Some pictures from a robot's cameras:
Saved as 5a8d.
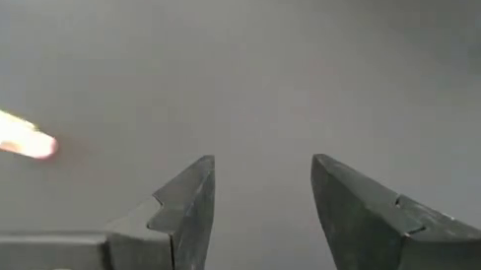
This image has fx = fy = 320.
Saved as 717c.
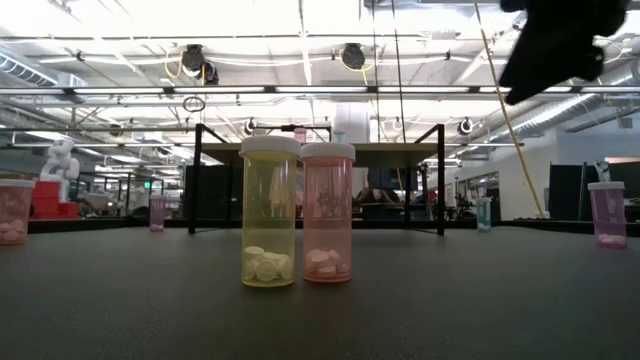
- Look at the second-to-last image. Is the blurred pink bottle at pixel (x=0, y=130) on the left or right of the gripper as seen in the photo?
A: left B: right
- A
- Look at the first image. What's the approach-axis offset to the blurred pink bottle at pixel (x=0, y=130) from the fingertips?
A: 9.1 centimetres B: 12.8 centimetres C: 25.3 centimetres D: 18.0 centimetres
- B
